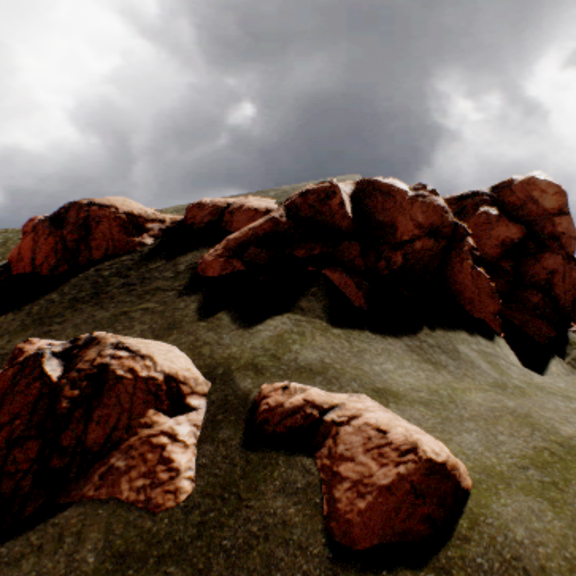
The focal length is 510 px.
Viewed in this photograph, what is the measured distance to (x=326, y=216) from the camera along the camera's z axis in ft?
62.8

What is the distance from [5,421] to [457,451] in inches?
387

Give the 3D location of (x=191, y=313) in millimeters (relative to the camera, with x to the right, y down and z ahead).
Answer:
(-2916, 823, 16304)

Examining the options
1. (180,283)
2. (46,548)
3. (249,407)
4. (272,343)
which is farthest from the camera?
(180,283)

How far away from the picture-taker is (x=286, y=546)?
8.50 meters

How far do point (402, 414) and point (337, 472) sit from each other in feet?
8.55

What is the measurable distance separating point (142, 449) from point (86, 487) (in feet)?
3.98

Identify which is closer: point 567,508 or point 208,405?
point 567,508

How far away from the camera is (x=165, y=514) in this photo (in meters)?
9.75

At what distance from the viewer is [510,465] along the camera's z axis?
1013cm

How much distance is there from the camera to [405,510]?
841cm

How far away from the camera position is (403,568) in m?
7.76

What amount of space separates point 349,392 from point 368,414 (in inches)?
67.2

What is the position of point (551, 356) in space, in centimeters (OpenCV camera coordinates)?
(1109, 290, 2010)

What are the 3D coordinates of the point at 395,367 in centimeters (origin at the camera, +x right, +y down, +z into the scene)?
(303, 222, 1378)

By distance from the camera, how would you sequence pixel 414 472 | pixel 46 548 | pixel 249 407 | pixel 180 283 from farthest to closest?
pixel 180 283
pixel 249 407
pixel 46 548
pixel 414 472

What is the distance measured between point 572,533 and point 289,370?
7.06m

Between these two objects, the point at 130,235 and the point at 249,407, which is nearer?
the point at 249,407

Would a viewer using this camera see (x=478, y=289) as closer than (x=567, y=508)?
No

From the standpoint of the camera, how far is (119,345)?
12.9 m

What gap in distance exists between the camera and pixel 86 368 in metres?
12.3

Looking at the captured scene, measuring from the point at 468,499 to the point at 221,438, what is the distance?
5249mm

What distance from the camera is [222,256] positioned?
18.5 meters
